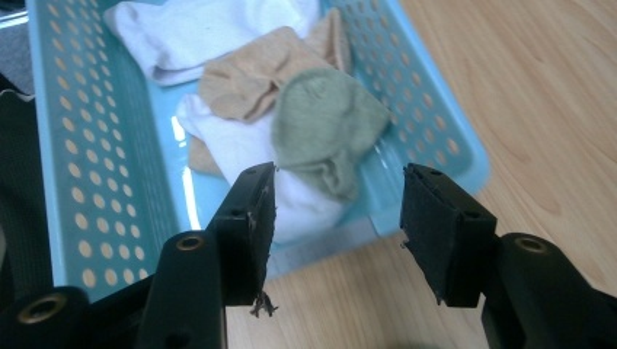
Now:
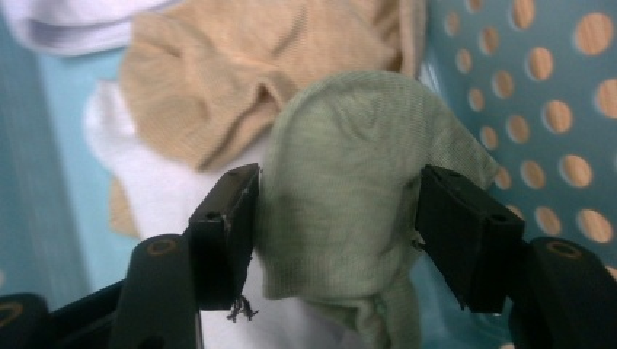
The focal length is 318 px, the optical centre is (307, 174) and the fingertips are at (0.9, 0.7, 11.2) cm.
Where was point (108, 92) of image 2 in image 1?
[191, 97]
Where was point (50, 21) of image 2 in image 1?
[162, 67]
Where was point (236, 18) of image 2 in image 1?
[257, 58]
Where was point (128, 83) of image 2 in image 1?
[204, 90]
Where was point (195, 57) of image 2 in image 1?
[237, 76]
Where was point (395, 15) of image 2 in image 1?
[334, 53]
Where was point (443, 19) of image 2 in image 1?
[358, 53]
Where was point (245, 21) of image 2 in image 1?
[262, 58]
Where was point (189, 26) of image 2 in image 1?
[233, 65]
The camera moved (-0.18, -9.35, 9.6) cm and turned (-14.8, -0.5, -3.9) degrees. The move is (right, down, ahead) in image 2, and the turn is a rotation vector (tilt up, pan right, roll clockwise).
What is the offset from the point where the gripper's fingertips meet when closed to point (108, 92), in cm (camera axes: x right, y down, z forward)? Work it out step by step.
Match in image 1: (191, 97)
Lens distortion: small
Without the rotation = (191, 97) rotated by (14.8, 0.5, 3.9) degrees = (191, -6)
Disparity in y = -6 − 92 = -98 px
Pixels from centre = -6 − 174 = -180 px
Depth = (focal length × move down − pixels from centre × move ahead) ÷ disparity = (318 × (-9.35) − (-180) × 9.6) ÷ (-98) = (-2973.3 − (-1728)) ÷ (-98) = -1245.3 ÷ (-98) = 12.7 cm
Right of the camera ≈ -8.1 cm
Down from the camera ≈ -3.3 cm
From the fingertips = (right, down, depth) − fingertips = (-8.1, -3.3, 12.7) − (0.9, 0.7, 11.2) = (-9.0, -4.0, 1.5) cm
If I closed now, would that point be between the fingertips? no
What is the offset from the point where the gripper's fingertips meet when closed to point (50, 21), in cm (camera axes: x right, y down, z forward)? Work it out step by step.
Match in image 1: (162, 67)
Lens distortion: small
Without the rotation = (162, 67) rotated by (14.8, 0.5, 3.9) degrees = (157, -46)
Disparity in x = 157 − 50 = 107 px
Pixels from centre = 157 − 307 = -150 px
Depth = (focal length × move right − pixels from centre × move ahead) ÷ disparity = (318 × (-0.18) − (-150) × 9.6) ÷ 107 = (-57.24 − (-1440)) ÷ 107 = 1382.76 ÷ 107 = 12.9 cm
Right of the camera ≈ -10.6 cm
Down from the camera ≈ -6.3 cm
From the fingertips = (right, down, depth) − fingertips = (-10.6, -6.3, 12.9) − (0.9, 0.7, 11.2) = (-11.5, -7.0, 1.7) cm
If I closed now, would that point be between the fingertips? no
